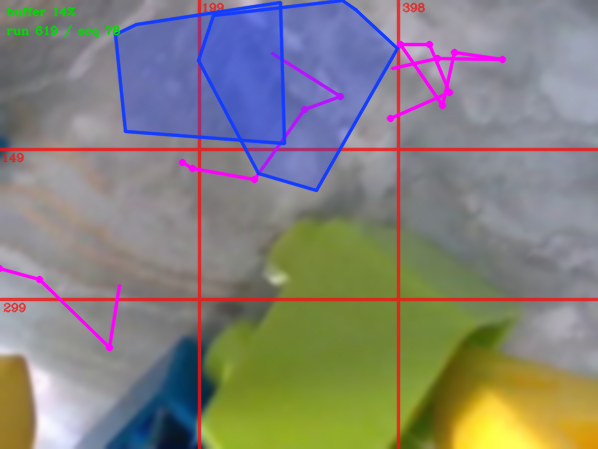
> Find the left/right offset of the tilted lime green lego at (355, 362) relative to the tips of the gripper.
That's 0.5 inches right.
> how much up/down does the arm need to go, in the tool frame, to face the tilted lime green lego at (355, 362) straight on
0.5 inches up in the wrist view.
